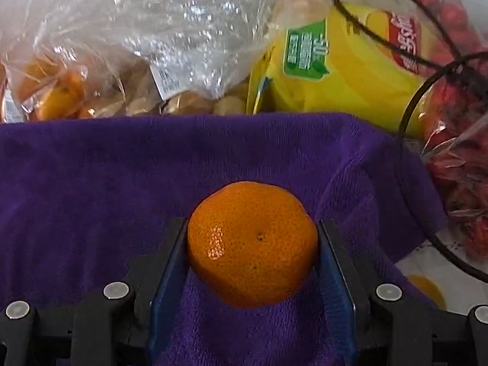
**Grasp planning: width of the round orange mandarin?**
4.0 cm

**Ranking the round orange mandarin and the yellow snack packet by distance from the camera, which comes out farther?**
the yellow snack packet

